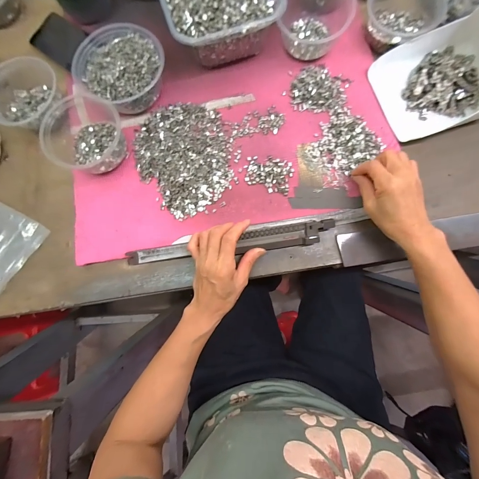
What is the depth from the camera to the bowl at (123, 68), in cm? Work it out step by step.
Edges: (71, 68), (164, 67)
Actual size across the line of sight ≈ 14.9 cm
Size in the image = √((164 - 71)² + (68 - 67)²) = 93 px
Focal length ≈ 250 px
Distance = focal length · actual size / size in the image = 250 · 14.9 / 93 = 40.1 cm
